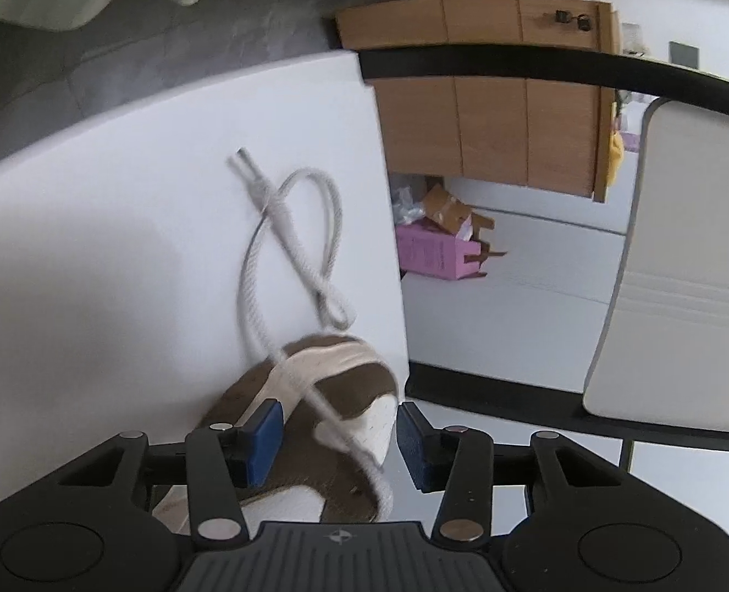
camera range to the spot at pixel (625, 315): 0.279m
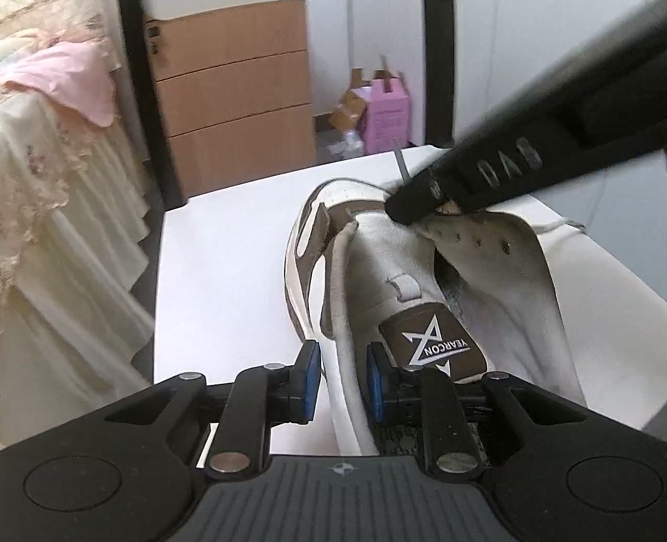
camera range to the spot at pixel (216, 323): 0.248m
